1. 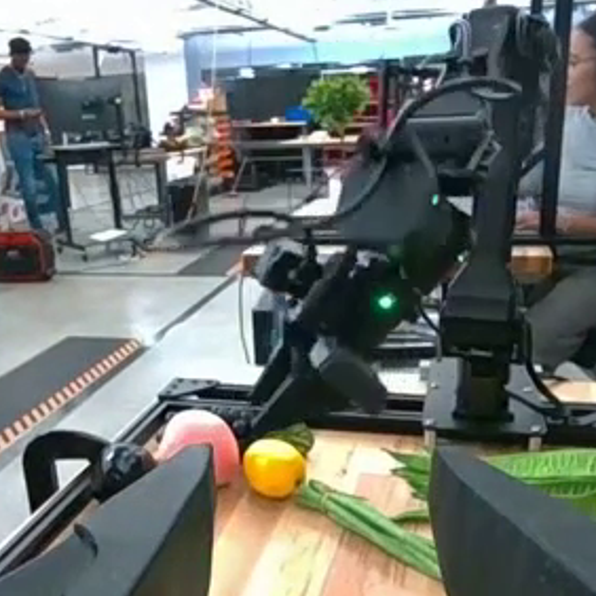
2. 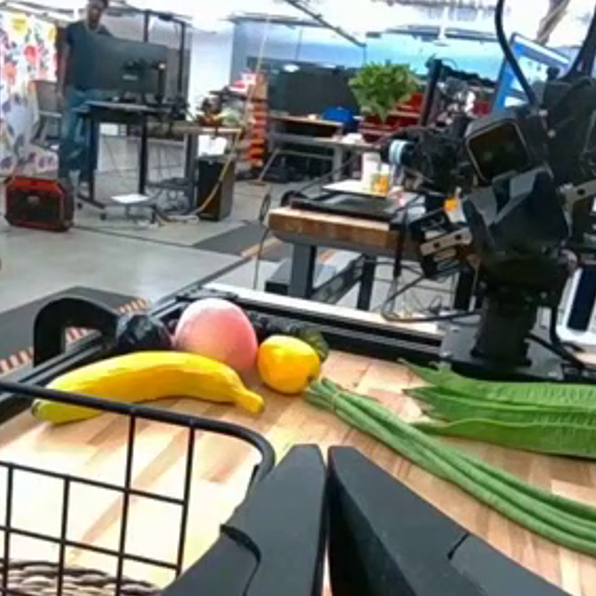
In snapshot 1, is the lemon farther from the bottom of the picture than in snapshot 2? no
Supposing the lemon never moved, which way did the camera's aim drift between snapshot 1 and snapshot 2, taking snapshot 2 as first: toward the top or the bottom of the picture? the top
